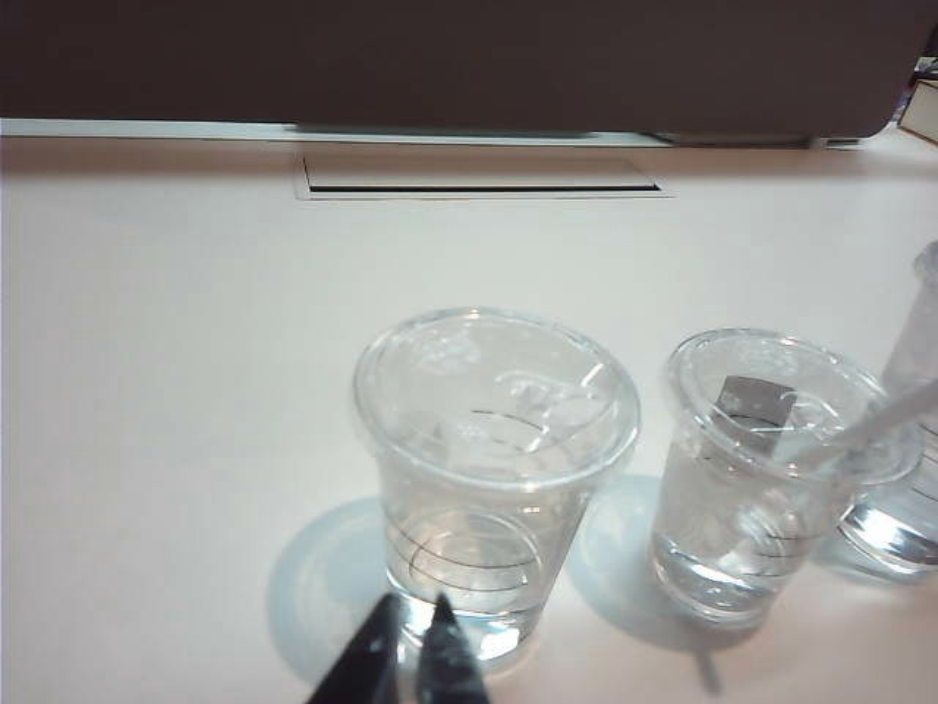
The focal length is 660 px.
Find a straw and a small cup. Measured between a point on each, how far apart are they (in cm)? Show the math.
Straw: pixel (877, 426), depth ≈ 25.9 cm
Small cup: pixel (496, 414), depth ≈ 21.7 cm
Offset across the image ≈ 14.9 cm
Depth offset = 25.9 - 21.7 = 4.2 cm
Distance = √(offset across the image² + depth offset²) = √(14.9² + 4.2²) = 15.5 cm
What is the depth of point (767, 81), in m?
0.850
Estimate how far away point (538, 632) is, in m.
0.290
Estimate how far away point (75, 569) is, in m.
0.290
